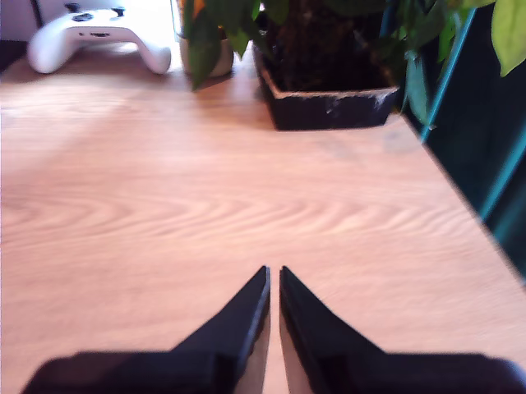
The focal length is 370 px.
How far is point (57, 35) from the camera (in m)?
0.41
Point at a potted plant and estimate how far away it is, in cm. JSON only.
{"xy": [325, 80], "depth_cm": 40.5}
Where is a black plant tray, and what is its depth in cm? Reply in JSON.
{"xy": [349, 108], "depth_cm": 35.3}
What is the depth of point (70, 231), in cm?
26.2
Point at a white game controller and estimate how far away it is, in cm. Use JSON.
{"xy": [55, 43], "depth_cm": 41.4}
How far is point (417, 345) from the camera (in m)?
0.21
